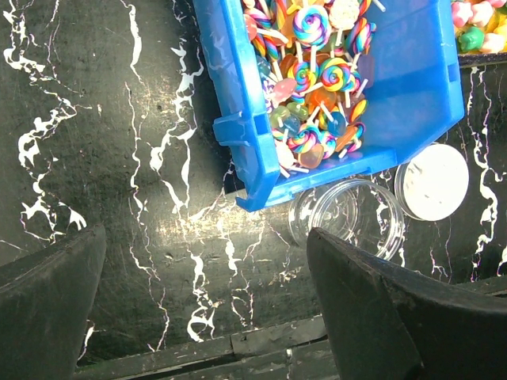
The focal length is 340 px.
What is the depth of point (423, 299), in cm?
7.0
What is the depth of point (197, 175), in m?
0.315
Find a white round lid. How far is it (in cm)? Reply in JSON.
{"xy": [434, 186], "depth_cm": 35.9}
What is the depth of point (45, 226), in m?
0.294
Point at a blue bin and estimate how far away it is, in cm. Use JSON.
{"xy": [408, 67], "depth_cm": 25.4}
